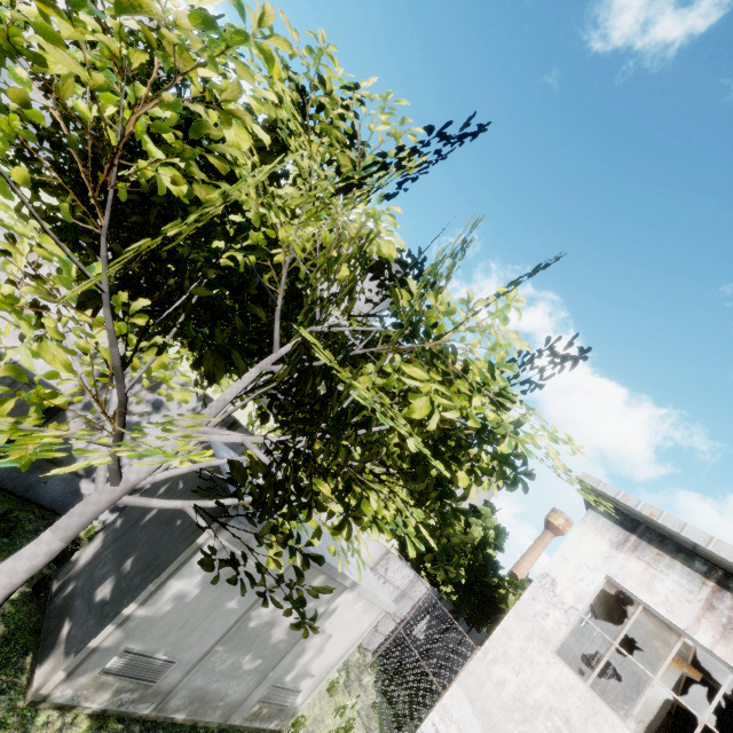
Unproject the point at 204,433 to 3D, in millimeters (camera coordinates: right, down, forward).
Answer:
(-1808, 748, 4090)

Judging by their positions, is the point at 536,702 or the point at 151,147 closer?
the point at 151,147

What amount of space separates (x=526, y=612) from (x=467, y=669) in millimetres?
2321

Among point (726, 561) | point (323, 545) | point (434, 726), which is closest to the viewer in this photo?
point (323, 545)

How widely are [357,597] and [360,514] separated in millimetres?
6126

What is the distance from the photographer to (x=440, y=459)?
10.9ft

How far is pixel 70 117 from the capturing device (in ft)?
11.7

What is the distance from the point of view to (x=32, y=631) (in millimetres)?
5449

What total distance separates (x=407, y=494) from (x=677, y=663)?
1365 cm

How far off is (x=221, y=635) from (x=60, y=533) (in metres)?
3.73

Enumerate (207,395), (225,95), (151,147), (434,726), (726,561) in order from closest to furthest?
(225,95) < (151,147) < (207,395) < (726,561) < (434,726)

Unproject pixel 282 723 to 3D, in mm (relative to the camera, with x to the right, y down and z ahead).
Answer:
(-1785, 7563, 7770)

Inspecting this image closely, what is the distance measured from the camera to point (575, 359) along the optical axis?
2828 millimetres

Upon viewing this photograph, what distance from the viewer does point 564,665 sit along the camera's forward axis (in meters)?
9.60

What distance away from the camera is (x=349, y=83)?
12.6 ft

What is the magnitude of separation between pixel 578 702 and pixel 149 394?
12567mm

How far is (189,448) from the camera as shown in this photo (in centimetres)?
214

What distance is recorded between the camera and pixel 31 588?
5.95 meters

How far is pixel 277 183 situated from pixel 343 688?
47.0ft

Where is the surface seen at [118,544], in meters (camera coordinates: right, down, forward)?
(-4.05, 2.91, 5.99)

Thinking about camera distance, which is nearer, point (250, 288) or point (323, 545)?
point (250, 288)

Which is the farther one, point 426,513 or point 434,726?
point 434,726

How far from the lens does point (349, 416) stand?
268 centimetres
